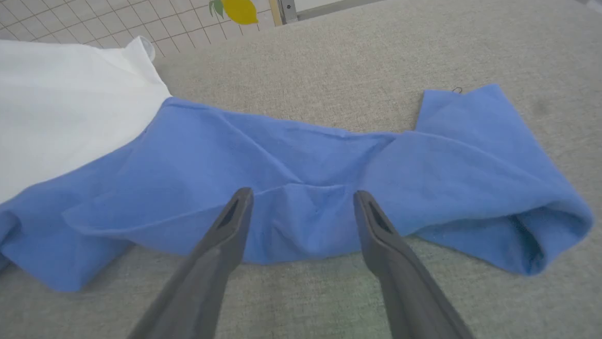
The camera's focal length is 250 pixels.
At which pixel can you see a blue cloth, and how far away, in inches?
(x=303, y=215), 4.8 in
